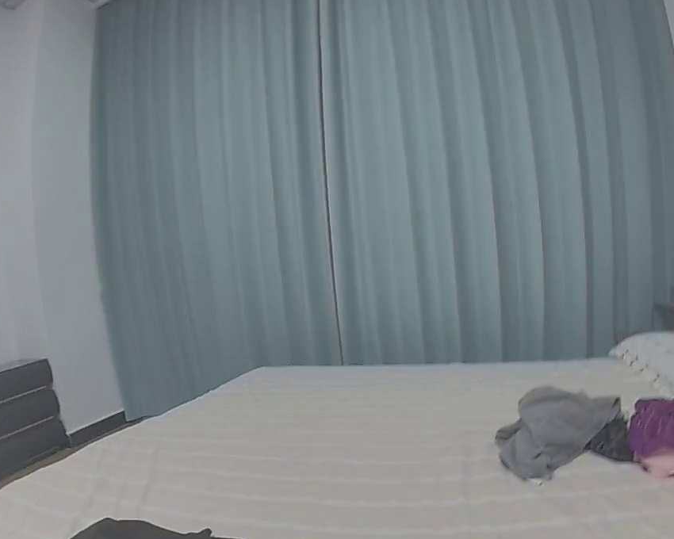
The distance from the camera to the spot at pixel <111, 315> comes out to 258 cm.
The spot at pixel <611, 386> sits 101 cm from the camera.
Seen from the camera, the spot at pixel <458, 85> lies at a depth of 184 cm.
